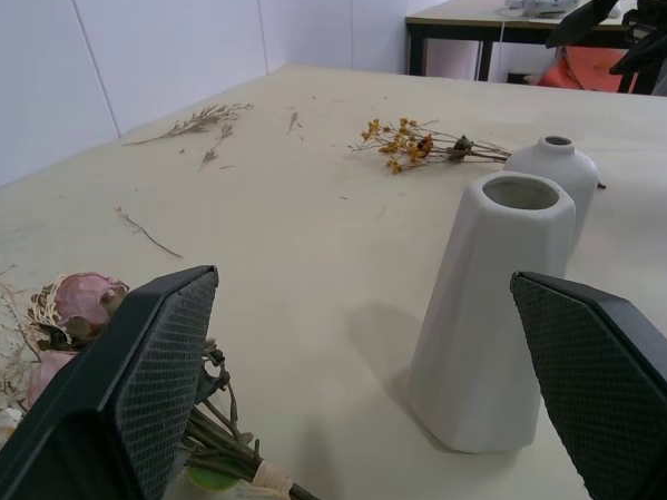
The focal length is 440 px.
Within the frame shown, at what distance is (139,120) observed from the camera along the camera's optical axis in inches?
26.80

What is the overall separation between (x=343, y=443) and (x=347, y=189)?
312mm

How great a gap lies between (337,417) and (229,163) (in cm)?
41.8

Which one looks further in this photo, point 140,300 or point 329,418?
point 329,418

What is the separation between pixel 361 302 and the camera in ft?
1.09

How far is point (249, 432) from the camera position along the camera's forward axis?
23.4 cm

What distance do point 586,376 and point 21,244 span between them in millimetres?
515

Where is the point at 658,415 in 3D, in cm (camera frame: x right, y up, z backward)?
(4.4, -2.3, -5.8)

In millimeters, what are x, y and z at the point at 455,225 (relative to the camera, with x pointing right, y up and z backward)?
(54, 11, -194)

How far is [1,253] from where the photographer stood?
42.9 centimetres

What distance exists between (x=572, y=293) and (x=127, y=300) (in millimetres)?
81

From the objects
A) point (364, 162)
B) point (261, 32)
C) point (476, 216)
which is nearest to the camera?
point (476, 216)

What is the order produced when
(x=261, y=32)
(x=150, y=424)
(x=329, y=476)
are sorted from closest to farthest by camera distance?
(x=150, y=424), (x=329, y=476), (x=261, y=32)

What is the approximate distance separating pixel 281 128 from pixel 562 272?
1.877 ft

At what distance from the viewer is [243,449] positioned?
21.4cm

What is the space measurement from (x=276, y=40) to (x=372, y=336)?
763 mm

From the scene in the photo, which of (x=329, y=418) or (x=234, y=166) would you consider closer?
(x=329, y=418)

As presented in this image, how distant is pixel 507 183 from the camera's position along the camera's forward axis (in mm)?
188

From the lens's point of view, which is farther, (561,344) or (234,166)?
(234,166)

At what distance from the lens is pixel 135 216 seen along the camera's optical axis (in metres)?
0.47

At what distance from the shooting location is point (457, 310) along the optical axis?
7.58 inches

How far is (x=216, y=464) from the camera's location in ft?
0.69

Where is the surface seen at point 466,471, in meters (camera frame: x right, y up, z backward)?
(0.064, -0.108, -0.210)
